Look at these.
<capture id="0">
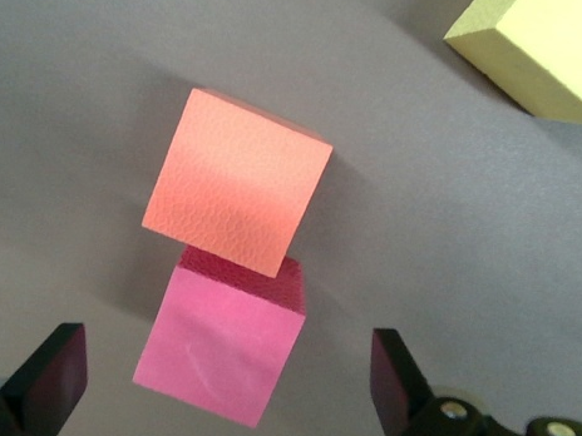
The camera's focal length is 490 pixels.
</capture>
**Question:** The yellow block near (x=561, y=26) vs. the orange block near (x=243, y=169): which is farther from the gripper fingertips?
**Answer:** yellow block

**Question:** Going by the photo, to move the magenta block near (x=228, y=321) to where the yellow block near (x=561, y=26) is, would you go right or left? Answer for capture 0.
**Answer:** right

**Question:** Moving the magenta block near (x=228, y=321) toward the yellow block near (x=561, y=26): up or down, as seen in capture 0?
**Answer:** up

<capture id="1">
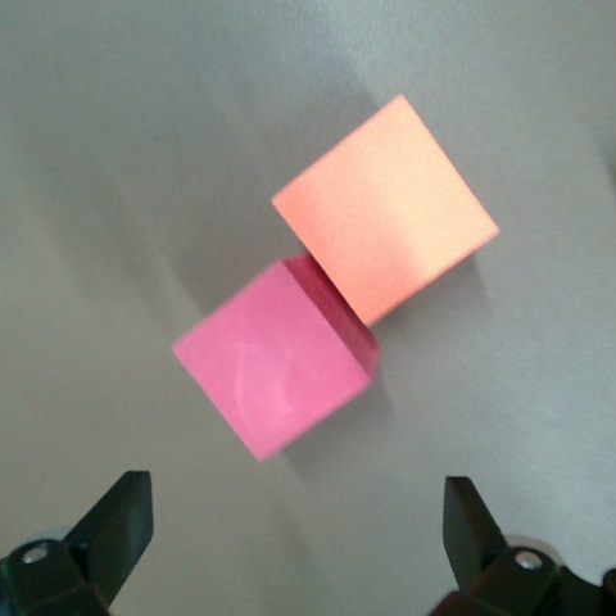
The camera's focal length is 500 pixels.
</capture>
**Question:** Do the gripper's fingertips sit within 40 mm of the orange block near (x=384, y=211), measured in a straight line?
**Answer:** no

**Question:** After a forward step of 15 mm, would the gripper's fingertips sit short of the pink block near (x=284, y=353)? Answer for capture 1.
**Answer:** yes

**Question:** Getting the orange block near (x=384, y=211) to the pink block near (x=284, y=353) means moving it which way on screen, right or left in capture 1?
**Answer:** left

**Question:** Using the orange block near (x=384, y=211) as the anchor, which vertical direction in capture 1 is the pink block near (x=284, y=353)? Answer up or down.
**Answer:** down

